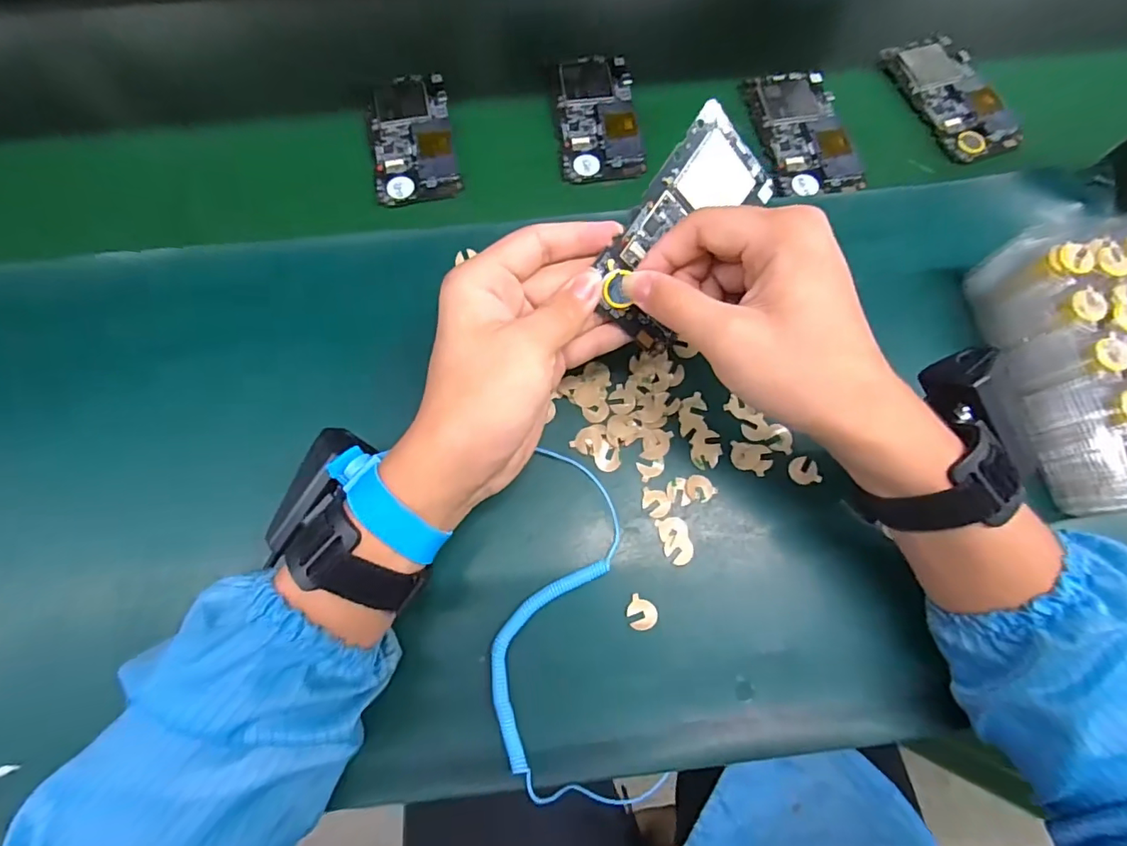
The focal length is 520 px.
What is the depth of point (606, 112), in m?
0.409
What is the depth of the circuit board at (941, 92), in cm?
41.9
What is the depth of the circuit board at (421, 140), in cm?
40.9
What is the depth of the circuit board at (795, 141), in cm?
41.1
